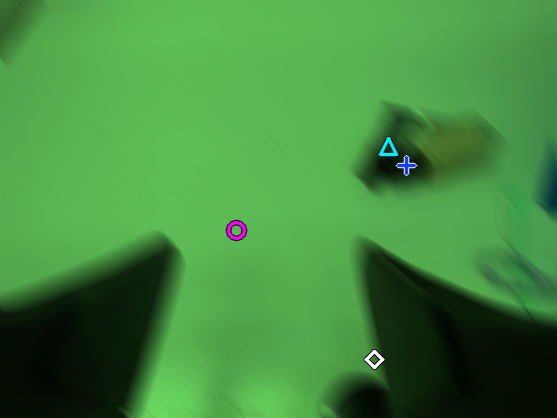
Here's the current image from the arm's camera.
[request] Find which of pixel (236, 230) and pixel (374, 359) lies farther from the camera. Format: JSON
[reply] {"estimate": "pixel (236, 230)"}
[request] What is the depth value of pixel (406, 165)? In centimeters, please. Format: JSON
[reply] {"estimate_cm": 27.1}
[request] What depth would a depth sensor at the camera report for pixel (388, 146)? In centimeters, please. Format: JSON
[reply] {"estimate_cm": 29.0}
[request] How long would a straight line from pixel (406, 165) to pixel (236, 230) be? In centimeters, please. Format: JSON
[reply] {"estimate_cm": 14.4}
